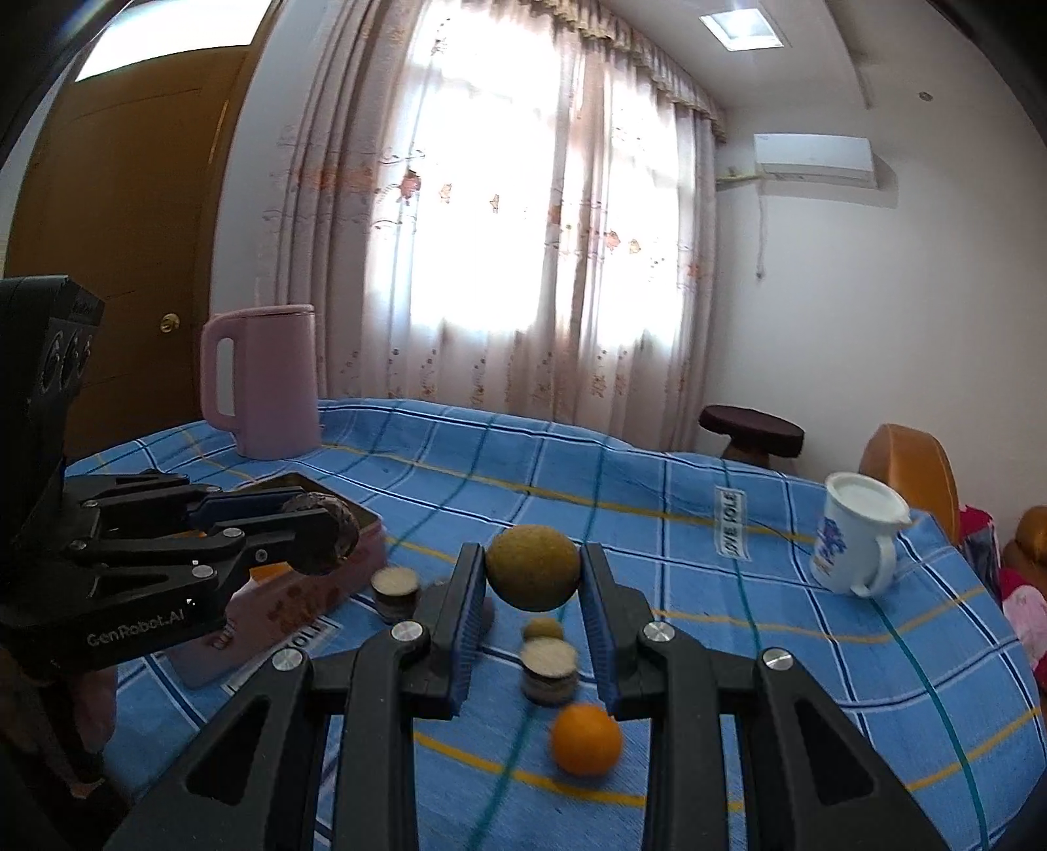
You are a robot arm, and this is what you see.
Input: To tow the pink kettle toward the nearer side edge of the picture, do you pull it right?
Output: no
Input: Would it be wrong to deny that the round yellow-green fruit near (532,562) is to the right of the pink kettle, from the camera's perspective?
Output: yes
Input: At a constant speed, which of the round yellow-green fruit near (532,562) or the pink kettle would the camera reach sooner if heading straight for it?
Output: the round yellow-green fruit
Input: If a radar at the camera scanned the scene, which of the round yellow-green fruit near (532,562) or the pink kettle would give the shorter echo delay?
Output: the round yellow-green fruit
